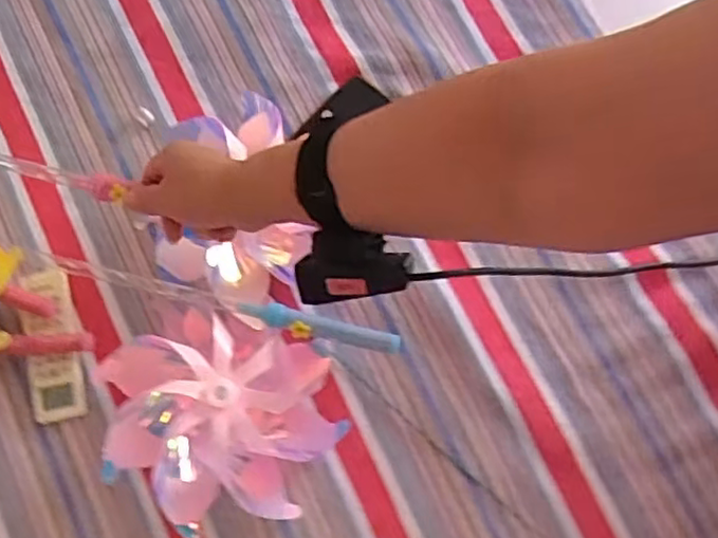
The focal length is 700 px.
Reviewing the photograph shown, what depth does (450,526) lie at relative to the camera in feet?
2.041

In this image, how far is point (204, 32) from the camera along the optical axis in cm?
72.5

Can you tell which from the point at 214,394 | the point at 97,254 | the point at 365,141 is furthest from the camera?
the point at 97,254

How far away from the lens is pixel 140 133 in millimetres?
700

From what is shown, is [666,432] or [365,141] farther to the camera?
[666,432]

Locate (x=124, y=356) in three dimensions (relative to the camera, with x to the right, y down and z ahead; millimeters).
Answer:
(-207, 76, 607)

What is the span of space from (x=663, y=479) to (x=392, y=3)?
1.766 feet

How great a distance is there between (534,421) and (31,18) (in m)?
0.648

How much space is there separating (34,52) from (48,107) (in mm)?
63

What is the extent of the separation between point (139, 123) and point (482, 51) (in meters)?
0.365

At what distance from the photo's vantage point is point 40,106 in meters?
0.699

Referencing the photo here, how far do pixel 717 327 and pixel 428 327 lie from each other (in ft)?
0.879

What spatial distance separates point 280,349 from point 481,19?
41.0 centimetres

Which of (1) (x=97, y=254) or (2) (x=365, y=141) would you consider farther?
(1) (x=97, y=254)

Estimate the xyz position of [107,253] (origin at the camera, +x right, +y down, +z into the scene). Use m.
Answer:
(-0.248, -0.016, 0.673)

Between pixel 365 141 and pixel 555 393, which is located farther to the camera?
pixel 555 393

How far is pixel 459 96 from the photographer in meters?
0.351

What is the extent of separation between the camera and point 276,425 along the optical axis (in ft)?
2.029

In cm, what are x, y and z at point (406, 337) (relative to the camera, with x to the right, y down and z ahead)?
(4.3, 6.3, 66.5)

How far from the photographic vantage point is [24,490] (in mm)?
607

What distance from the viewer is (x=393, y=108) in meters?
0.384

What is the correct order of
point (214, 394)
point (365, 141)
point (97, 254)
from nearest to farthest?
point (365, 141) → point (214, 394) → point (97, 254)

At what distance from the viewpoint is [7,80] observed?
694mm
